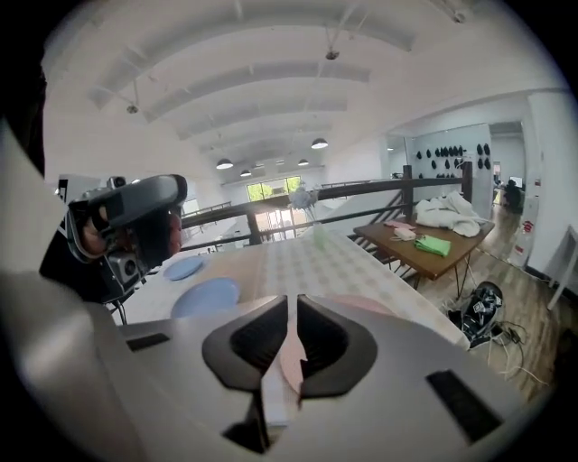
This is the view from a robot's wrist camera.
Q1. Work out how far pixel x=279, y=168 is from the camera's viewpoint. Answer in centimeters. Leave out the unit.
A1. 667.5

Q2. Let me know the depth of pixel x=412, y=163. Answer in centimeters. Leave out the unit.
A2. 339.3

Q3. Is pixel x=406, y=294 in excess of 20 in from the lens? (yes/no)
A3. no

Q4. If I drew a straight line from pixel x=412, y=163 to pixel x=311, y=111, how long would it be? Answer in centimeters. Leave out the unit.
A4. 373.7

